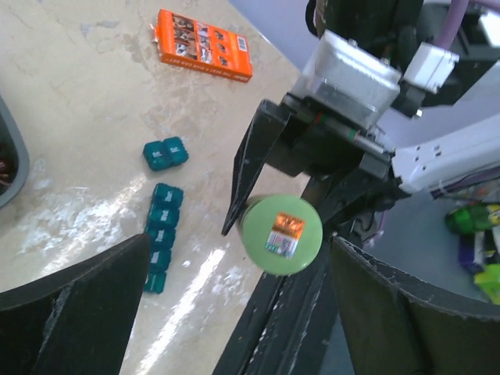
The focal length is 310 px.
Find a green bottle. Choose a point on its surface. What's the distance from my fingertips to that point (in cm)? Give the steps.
Where the fingertips would meet: at (238, 240), depth ≈ 14.8 cm
Green bottle: at (469, 219), depth ≈ 75.5 cm
Forward = object depth − fingertip depth = 75.5 − 14.8 = 60.7 cm
Right of the fingertips ≈ 54.7 cm
Down from the fingertips ≈ 4.9 cm
Straight-line distance = √(forward² + right² + down²) = √(60.7² + 54.7² + 4.9²) = 81.9 cm
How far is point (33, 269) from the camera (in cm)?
33.2
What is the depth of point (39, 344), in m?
0.07
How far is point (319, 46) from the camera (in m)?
0.17
